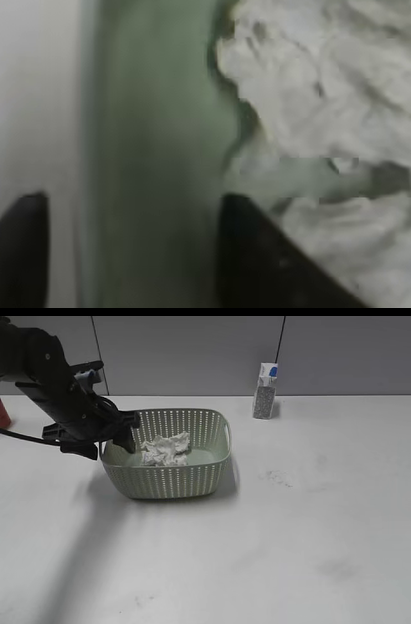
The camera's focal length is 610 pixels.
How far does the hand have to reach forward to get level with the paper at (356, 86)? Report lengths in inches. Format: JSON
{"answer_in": 1.6}
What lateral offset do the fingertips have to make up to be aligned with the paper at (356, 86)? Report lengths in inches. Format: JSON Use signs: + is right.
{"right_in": 2.2}
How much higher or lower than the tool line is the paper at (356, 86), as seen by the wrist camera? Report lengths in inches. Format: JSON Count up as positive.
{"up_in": 0.6}
